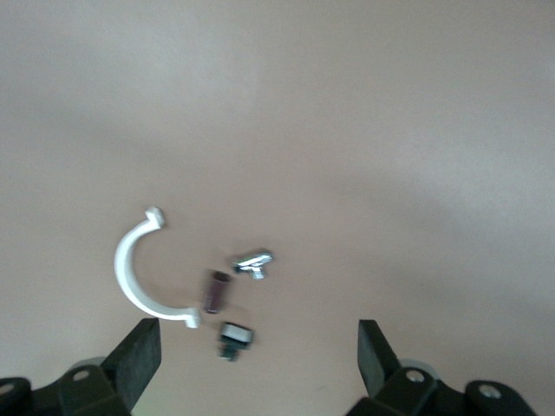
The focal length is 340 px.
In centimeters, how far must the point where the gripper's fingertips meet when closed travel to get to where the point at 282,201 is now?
34.4

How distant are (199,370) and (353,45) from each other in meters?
0.567

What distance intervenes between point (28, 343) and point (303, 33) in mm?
679

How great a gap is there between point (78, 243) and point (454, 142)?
0.587 meters

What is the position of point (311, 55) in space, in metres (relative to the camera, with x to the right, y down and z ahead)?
(0.042, -0.209, 0.447)

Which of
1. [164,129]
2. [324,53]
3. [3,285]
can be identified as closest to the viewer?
[324,53]

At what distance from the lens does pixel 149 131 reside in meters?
0.482

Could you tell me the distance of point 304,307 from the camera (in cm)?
54.1

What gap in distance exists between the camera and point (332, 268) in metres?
0.522

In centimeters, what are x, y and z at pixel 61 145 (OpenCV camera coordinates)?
(-32.4, -9.9, 49.3)

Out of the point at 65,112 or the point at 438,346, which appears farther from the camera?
the point at 438,346

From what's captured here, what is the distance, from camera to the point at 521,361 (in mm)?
548

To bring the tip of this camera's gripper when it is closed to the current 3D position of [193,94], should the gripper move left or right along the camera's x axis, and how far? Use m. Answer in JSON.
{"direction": "left", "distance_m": 0.110}

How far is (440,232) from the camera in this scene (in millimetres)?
500

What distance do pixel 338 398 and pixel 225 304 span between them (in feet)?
0.859

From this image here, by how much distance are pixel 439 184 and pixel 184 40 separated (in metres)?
0.407

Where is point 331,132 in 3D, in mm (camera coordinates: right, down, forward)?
(72, -111, 471)

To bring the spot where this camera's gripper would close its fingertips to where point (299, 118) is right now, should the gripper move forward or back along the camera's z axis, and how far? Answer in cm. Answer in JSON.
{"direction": "forward", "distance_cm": 30.4}

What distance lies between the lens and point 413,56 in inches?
17.37

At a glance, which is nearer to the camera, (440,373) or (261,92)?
(261,92)

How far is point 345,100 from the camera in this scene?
1.505ft

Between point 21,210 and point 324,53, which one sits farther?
point 21,210

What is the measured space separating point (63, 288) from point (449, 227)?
623 mm

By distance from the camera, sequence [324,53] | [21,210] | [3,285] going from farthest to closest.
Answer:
1. [3,285]
2. [21,210]
3. [324,53]

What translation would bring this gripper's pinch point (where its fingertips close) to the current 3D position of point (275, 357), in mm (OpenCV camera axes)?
(2, 185, 403)

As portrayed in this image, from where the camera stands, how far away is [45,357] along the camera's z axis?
59.0cm

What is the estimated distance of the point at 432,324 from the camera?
539 mm
